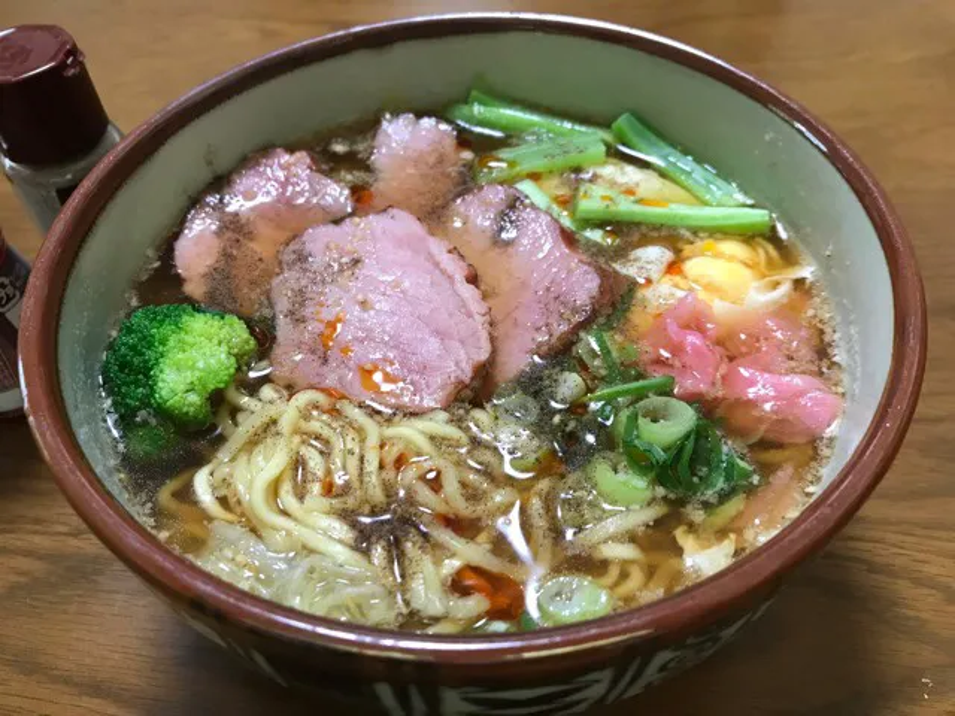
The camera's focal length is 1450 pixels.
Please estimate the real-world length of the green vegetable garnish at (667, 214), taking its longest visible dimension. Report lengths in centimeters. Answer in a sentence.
I'd guess 4.9 centimeters.
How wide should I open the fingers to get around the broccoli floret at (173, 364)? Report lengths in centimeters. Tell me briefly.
About 3.3 centimeters across.
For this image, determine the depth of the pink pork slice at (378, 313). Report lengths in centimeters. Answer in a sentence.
That's 32.9 centimeters.
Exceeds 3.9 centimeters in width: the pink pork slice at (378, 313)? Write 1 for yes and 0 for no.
1
